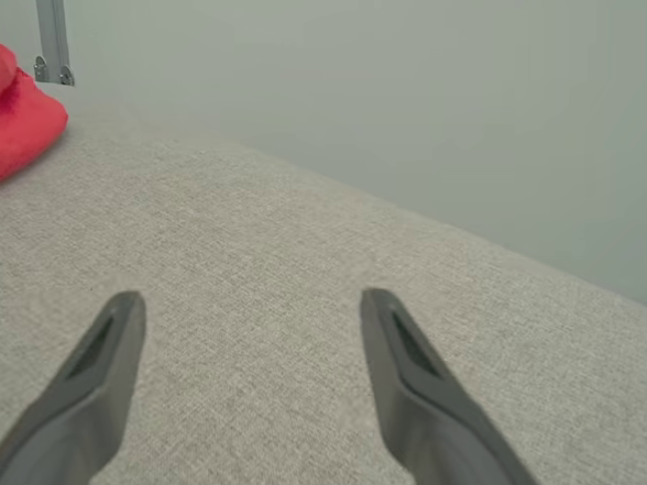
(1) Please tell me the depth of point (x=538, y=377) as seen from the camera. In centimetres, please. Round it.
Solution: 22 centimetres
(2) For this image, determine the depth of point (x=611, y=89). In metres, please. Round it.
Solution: 0.54 metres
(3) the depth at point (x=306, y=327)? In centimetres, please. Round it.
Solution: 22 centimetres
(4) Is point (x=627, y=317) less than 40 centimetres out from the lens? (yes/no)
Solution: yes
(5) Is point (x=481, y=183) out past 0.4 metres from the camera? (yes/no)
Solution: yes
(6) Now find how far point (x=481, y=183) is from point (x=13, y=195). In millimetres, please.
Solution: 497 millimetres
